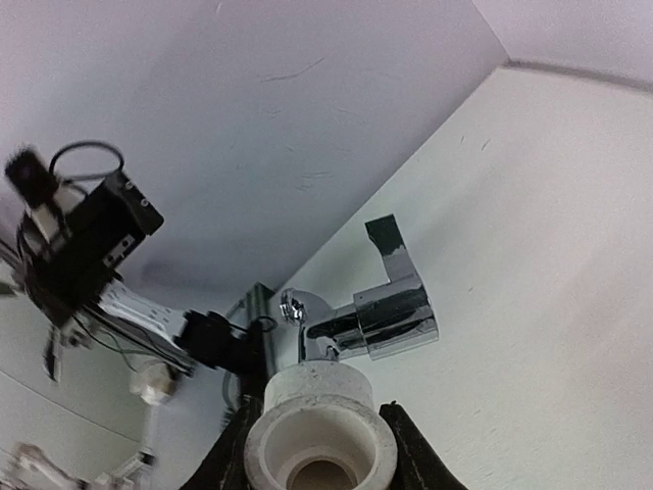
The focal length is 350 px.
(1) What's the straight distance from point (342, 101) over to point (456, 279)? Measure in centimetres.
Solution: 39
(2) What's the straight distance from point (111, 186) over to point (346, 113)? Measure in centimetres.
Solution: 48
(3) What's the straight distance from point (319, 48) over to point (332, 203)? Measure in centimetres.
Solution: 31
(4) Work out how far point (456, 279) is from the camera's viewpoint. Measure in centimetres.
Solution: 42
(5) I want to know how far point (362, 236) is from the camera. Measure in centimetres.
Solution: 63
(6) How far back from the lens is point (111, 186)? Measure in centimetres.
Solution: 26
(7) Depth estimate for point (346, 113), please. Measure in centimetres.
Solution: 63
